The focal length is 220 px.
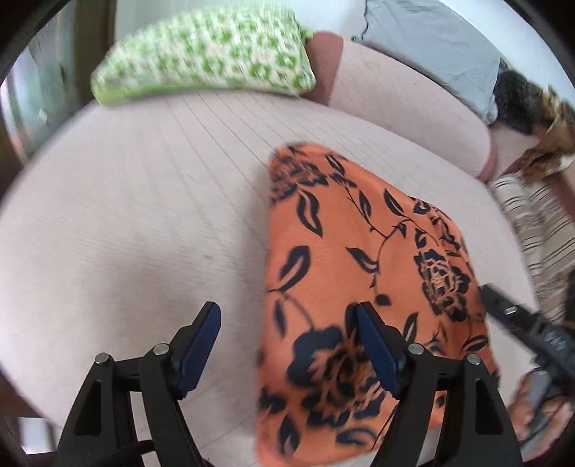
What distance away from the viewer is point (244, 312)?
166 millimetres

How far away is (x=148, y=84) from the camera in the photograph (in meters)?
0.295

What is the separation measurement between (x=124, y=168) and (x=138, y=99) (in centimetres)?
28.4

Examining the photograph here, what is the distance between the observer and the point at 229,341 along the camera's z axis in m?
0.151

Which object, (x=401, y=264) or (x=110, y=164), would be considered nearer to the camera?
(x=401, y=264)

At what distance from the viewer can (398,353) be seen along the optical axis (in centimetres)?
7.2

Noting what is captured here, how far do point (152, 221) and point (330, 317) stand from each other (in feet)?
0.609

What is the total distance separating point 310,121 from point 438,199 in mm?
297

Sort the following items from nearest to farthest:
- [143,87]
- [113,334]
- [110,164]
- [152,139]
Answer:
1. [113,334]
2. [110,164]
3. [152,139]
4. [143,87]

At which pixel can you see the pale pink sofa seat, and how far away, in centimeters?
[125,215], 18.5 centimeters

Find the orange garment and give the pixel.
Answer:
[352,259]

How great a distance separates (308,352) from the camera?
97 millimetres

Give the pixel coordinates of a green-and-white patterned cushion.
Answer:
(204, 54)

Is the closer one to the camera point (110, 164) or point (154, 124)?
point (110, 164)

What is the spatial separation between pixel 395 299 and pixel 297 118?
0.386 metres

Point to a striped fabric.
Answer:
(535,223)

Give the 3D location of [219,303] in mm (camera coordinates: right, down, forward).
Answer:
(-52, 44, 165)

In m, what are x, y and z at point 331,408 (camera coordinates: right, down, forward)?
(0.023, 0.082, 0.089)

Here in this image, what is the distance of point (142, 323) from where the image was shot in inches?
5.47

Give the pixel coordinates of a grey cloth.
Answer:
(435, 47)

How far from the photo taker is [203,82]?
341 mm

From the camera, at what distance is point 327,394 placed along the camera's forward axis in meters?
0.092
